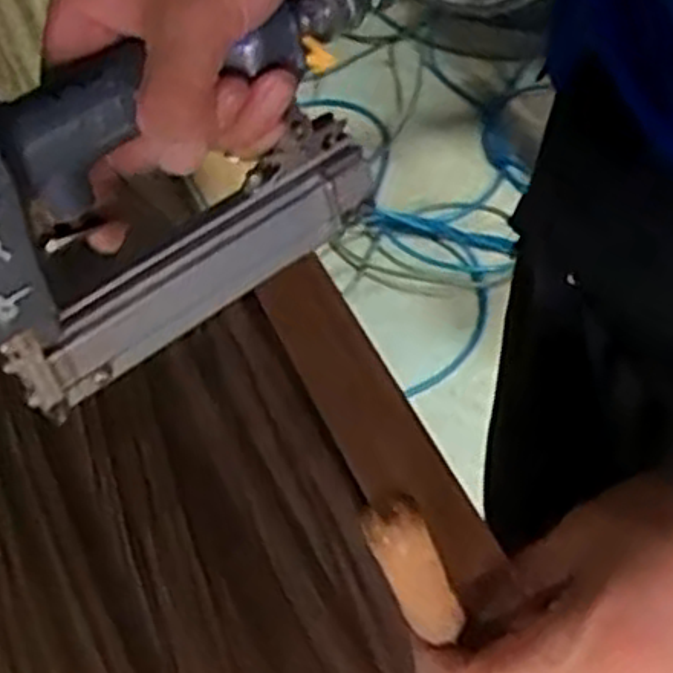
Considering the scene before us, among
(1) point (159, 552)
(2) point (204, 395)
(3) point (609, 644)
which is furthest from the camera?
(2) point (204, 395)

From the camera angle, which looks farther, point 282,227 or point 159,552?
point 159,552

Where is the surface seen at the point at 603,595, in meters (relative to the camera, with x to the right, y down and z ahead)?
(0.090, 0.087, 0.330)

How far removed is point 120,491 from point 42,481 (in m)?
0.044

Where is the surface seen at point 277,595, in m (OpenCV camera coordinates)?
(-0.027, 0.117, 0.445)

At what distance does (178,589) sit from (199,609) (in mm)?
15

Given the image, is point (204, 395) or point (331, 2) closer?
point (331, 2)

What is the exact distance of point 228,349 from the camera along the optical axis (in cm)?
52.9

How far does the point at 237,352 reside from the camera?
20.84 inches

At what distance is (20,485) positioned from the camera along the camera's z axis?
0.491 metres

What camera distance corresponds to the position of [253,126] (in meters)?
0.365

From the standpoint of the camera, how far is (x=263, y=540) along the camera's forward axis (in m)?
0.465

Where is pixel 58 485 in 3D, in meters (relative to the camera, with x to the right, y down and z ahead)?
(-0.138, 0.074, 0.488)

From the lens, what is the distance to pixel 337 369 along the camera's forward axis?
536 mm

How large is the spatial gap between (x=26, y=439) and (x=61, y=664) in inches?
4.85

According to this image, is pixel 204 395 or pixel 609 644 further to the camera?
pixel 204 395

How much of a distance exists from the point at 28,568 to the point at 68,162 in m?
0.215

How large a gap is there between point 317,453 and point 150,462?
0.273 ft

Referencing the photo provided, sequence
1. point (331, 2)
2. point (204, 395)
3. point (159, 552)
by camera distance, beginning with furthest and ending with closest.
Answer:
point (204, 395), point (159, 552), point (331, 2)

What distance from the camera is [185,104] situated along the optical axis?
0.334 m

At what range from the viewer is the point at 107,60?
0.341 meters

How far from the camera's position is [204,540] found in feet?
1.528

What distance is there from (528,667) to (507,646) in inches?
0.44
